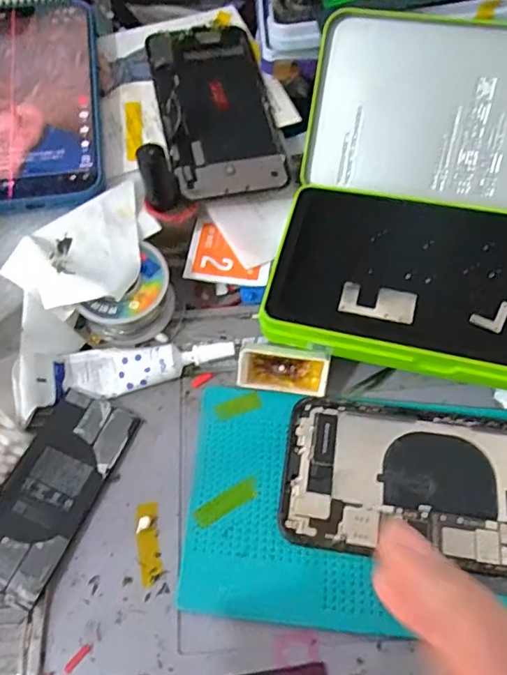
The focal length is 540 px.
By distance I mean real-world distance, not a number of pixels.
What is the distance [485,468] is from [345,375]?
0.279 ft

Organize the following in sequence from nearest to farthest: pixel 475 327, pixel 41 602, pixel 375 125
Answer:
pixel 41 602 < pixel 475 327 < pixel 375 125

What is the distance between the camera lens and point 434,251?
0.31 meters

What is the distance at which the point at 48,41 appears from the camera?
1.179 ft

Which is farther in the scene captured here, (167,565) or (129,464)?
(129,464)

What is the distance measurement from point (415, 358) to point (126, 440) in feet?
0.52

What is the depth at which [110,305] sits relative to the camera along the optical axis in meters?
0.29

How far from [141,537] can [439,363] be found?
0.17m

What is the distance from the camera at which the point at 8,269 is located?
0.30 metres

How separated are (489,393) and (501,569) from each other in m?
0.09

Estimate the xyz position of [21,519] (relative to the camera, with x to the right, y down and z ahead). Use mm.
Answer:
(-112, 88, 260)

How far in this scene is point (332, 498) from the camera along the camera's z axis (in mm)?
260

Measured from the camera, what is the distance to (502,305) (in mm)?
287

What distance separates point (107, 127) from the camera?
13.56 inches

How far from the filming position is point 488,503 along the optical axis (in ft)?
0.85

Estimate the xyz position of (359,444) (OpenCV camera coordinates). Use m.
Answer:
(0.054, 0.055, 0.275)

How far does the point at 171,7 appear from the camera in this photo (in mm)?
410

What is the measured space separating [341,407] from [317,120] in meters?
0.18

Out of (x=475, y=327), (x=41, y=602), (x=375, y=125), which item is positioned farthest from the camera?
(x=375, y=125)

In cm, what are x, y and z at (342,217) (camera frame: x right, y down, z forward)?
(5.3, -7.2, 32.1)

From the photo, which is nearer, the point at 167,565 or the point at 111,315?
the point at 167,565

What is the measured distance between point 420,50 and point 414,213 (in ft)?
0.30
